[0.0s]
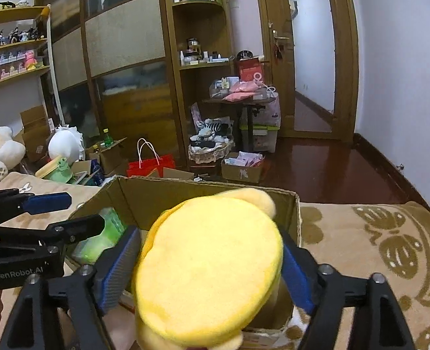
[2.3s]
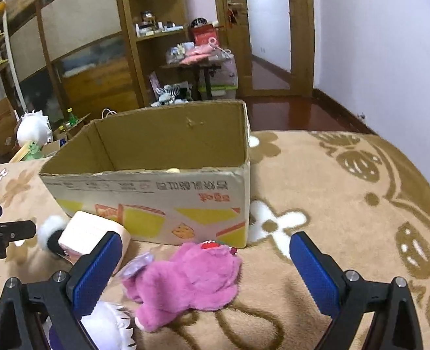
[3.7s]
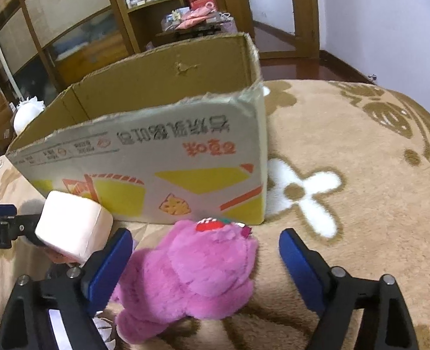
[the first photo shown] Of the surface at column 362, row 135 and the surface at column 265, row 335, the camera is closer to the surface at column 265, row 335.
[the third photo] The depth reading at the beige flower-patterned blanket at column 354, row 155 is 17.0 cm.
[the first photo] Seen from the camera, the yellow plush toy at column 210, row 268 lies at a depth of 8.5 cm.
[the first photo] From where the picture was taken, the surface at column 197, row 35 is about 117.1 cm away.
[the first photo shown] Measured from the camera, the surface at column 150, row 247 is 10.0 cm away.
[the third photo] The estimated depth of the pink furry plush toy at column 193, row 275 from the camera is 10.1 cm.
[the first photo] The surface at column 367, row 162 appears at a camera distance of 138.5 cm.
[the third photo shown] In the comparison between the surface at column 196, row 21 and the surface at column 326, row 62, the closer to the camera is the surface at column 196, row 21.
